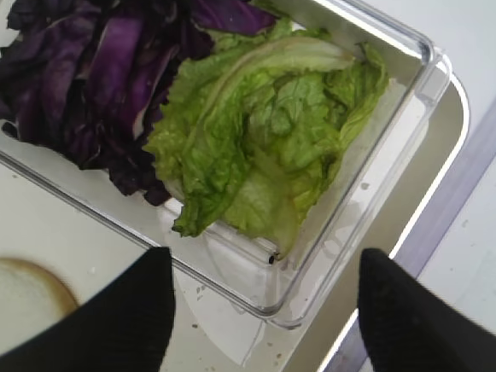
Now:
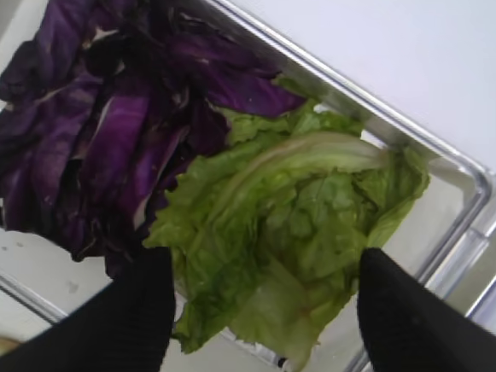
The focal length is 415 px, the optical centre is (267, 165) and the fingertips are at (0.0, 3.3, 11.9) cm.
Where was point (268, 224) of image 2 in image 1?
[252, 123]
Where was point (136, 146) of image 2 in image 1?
[132, 64]
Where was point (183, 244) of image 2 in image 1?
[178, 151]
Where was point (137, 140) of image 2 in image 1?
[132, 58]
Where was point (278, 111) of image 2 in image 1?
[256, 28]
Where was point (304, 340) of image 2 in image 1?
[289, 223]
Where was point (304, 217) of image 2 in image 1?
[283, 114]
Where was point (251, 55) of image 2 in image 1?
out of view
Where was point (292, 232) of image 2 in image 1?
[273, 129]
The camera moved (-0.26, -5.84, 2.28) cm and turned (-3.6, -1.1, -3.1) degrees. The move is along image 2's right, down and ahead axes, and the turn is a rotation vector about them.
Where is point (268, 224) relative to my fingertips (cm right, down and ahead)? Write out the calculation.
Match in image 1: (252, 123)
Lens distortion: small
Corrected for the turn = (252, 123) rotated by (3.6, 1.1, 3.1) degrees = (263, 96)
Disparity in y = 96 - 224 = -128 px
Pixels from centre = 96 - 165 = -69 px
Depth = (focal length * move down - pixels from centre * move ahead) / disparity = (415 * (-5.84) - (-69) * 2.28) / (-128) = (-2423.6 - (-157.32)) / (-128) = -2266.28 / (-128) = 17.7 cm
Right of the camera = (x - centre x) * depth / focal length = (268 - 267) * 17.7 / 415 = 0.0 cm
Down from the camera = (y - centre y) * depth / focal length = (224 - 165) * 17.7 / 415 = 2.5 cm
Offset = (right, down, depth) - fingertips = (0.0, 2.5, 17.7) - (0.0, 3.3, 11.9) = (0.0, -0.8, 5.8) cm
Would closing now pinch that exact spot? no
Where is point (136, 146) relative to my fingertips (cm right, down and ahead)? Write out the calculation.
Match in image 1: (132, 64)
Lens distortion: small
Corrected for the turn = (132, 64) rotated by (3.6, 1.1, 3.1) degrees = (145, 30)
Disparity in y = 30 - 146 = -116 px
Pixels from centre = 30 - 165 = -135 px
Depth = (focal length * move down - pixels from centre * move ahead) / disparity = (415 * (-5.84) - (-135) * 2.28) / (-116) = (-2423.6 - (-307.8)) / (-116) = -2115.8 / (-116) = 18.2 cm
Right of the camera = (x - centre x) * depth / focal length = (136 - 267) * 18.2 / 415 = -5.7 cm
Down from the camera = (y - centre y) * depth / focal length = (146 - 165) * 18.2 / 415 = -0.8 cm
Offset = (right, down, depth) - fingertips = (-5.7, -0.8, 18.2) - (0.0, 3.3, 11.9) = (-5.7, -4.1, 6.3) cm
Would closing now pinch that exact spot? no
